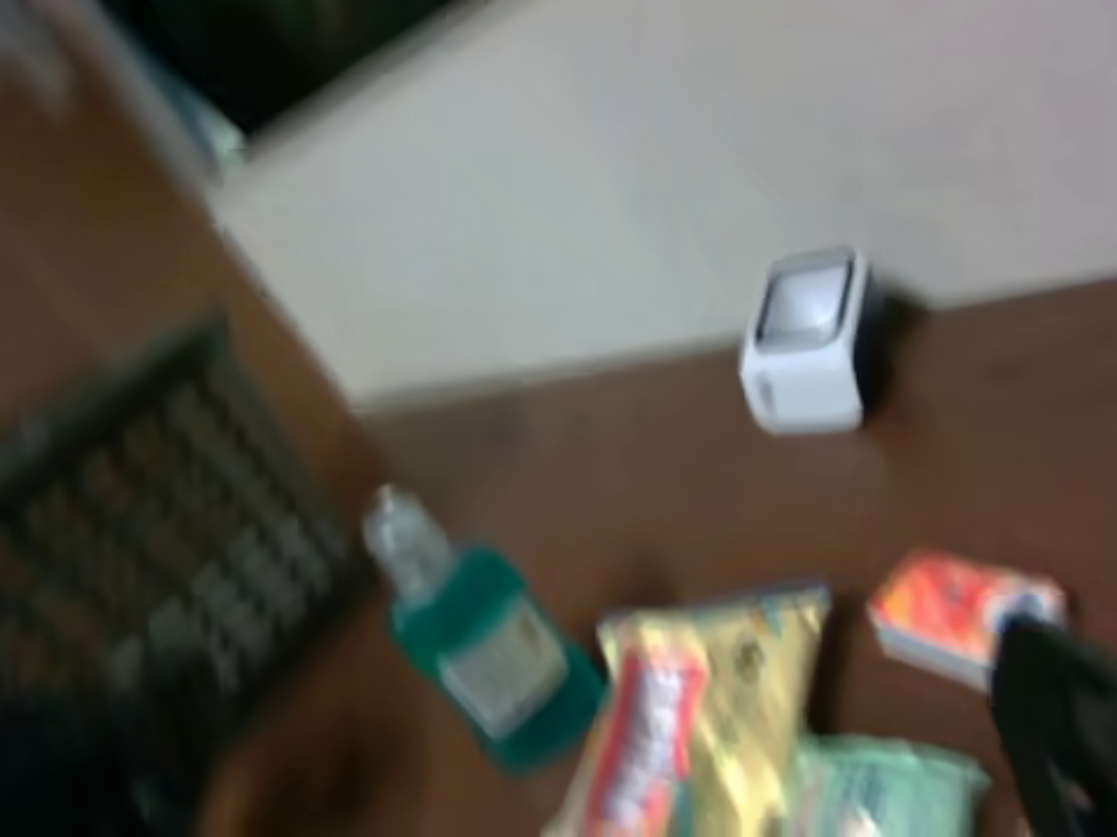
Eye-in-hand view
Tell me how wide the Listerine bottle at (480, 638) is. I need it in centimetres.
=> approximately 7 cm
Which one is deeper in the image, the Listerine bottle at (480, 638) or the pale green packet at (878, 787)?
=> the Listerine bottle
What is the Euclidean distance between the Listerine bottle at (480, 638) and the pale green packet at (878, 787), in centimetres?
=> approximately 20 cm
